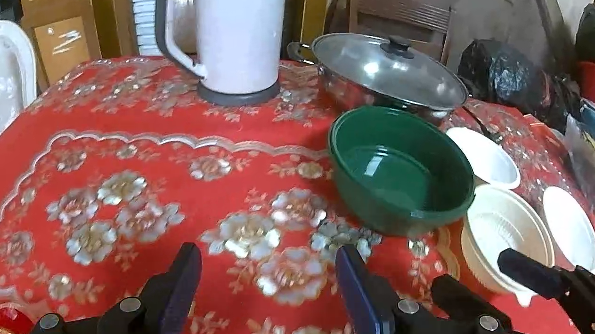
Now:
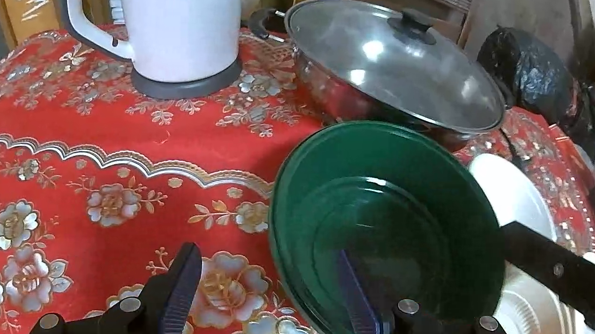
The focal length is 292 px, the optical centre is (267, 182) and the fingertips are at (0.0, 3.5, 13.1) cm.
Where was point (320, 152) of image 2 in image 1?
[348, 124]
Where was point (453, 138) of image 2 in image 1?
[433, 114]
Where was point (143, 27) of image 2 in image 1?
[217, 54]
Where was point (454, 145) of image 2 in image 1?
[434, 122]
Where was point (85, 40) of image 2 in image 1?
[175, 61]
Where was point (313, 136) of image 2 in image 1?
[342, 115]
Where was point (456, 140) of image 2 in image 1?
[436, 117]
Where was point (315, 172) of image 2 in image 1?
[347, 138]
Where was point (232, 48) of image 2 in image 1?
[275, 71]
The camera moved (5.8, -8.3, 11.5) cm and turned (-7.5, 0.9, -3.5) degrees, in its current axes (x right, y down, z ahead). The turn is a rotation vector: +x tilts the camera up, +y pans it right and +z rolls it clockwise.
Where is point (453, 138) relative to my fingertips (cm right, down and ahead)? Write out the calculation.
In image 1: (433, 114)
Lens distortion: too large to triangulate
Depth by eye ≈ 22.0 cm
Right of the camera ≈ 16.6 cm
Down from the camera ≈ -3.9 cm
From the fingertips = (right, down, depth) - fingertips = (16.6, -3.9, 22.0) - (0.0, 3.5, 13.1) = (16.6, -7.4, 8.9) cm
Would the fingertips close on that exact spot? no
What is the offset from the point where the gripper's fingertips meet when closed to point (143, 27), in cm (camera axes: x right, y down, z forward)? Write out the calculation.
In image 1: (217, 54)
Lens distortion: too large to triangulate
Depth by eye ≈ 24.0 cm
Right of the camera ≈ -12.2 cm
Down from the camera ≈ -15.2 cm
From the fingertips = (right, down, depth) - fingertips = (-12.2, -15.2, 24.0) - (0.0, 3.5, 13.1) = (-12.2, -18.7, 10.9) cm
Would the fingertips close on that exact spot? no
